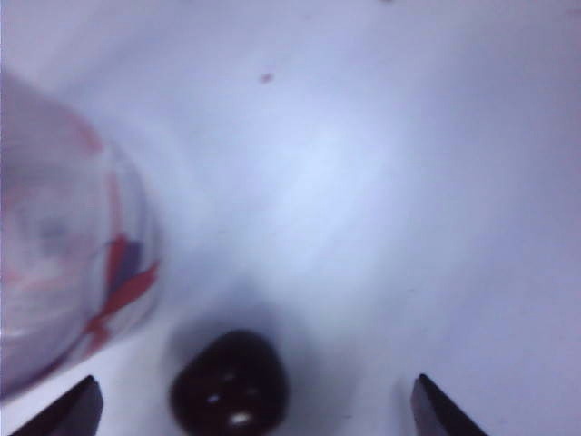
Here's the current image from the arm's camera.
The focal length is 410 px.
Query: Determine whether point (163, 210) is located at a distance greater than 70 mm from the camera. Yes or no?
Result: yes
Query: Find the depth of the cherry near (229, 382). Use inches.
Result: 4.0
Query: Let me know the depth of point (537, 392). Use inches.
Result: 4.7
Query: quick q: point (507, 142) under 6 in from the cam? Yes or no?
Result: yes
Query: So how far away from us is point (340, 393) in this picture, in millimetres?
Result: 120
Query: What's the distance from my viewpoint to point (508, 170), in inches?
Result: 4.9
